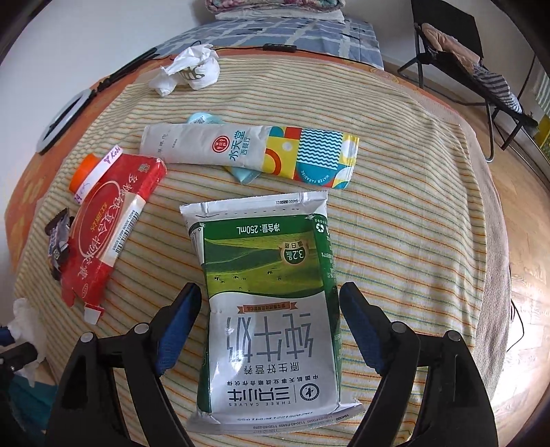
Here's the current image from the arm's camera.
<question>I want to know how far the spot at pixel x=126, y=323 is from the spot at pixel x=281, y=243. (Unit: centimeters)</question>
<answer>12.9cm</answer>
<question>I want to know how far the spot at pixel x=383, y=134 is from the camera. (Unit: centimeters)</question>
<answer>17.6cm</answer>
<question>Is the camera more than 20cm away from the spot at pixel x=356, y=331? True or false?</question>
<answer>false</answer>
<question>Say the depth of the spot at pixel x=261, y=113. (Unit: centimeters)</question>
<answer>19.3cm</answer>
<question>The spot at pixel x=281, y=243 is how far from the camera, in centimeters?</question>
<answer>10.9cm</answer>
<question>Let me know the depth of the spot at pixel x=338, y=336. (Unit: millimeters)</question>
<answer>87mm</answer>
